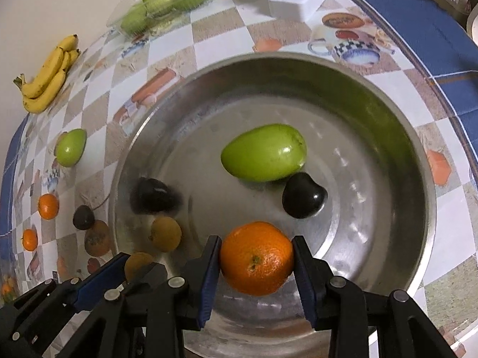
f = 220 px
the green fruit measured length:
0.056 metres.
width across the green fruit:
0.036 metres.
measured distance the orange at (257, 258) to the steel bowl at (379, 113):
0.124 metres.
closer to viewer the steel bowl vs the orange:
The orange.
